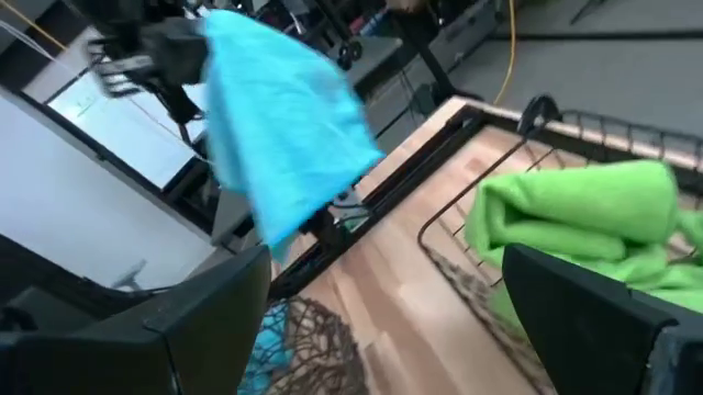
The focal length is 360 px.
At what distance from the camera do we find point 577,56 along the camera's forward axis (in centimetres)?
220.6

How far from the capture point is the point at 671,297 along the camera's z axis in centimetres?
24.4

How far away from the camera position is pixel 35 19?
2701 mm

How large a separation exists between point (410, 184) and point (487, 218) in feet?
1.438

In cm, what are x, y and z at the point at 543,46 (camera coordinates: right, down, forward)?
(132.7, -109.6, 254.3)

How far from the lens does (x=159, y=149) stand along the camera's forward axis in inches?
114.22

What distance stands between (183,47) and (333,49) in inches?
44.68

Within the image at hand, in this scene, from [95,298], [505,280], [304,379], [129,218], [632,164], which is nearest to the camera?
[505,280]

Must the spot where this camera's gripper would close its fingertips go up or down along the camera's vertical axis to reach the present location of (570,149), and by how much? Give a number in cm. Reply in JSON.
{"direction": "up", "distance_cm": 8.8}

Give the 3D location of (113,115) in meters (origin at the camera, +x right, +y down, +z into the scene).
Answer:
(-1.904, -0.645, 2.739)

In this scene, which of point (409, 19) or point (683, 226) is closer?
point (683, 226)

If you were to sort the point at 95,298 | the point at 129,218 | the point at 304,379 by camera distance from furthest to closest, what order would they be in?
the point at 129,218
the point at 95,298
the point at 304,379

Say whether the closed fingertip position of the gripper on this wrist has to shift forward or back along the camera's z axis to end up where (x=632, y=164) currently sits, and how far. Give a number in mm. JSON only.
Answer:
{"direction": "forward", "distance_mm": 157}

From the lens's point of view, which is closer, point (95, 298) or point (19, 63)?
point (95, 298)

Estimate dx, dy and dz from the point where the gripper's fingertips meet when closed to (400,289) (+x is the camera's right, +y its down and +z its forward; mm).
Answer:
(54, 121, 440)

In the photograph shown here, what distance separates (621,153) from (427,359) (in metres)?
0.353

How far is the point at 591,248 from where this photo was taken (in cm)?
27.4

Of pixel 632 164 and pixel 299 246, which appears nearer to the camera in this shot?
pixel 632 164

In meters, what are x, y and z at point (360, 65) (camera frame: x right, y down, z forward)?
(0.006, -0.392, 1.043)

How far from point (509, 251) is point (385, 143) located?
3063mm

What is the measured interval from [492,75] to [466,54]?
29.24 inches

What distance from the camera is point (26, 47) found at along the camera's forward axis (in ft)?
8.996

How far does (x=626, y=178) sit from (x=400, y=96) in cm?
346.8

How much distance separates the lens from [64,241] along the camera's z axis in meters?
2.693

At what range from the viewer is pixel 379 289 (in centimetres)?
57.8

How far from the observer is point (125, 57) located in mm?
360

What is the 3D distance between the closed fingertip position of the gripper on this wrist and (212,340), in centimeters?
5.6
